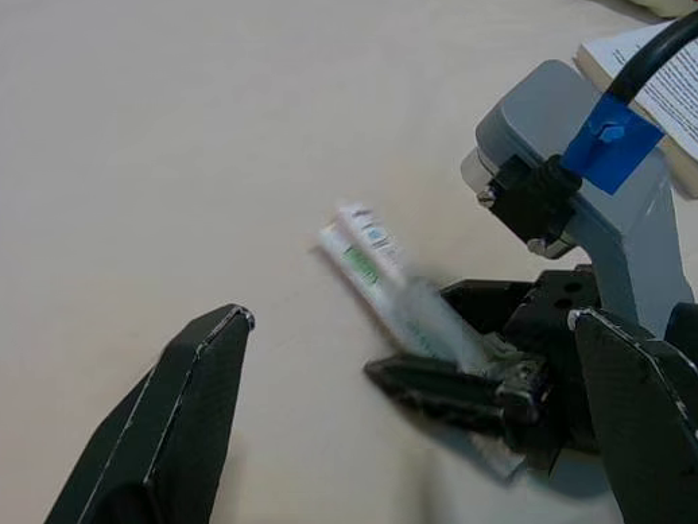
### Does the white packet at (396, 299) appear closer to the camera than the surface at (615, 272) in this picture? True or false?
False.

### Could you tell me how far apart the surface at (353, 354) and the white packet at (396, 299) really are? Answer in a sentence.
My estimate is 1.3 inches.

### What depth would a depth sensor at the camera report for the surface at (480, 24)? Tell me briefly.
Somewhere near 16.1 inches.

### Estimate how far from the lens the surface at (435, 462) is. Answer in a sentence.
It's about 7.9 inches away.

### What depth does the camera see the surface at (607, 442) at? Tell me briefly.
About 3.5 inches.

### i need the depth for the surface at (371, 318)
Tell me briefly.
Roughly 9.5 inches.

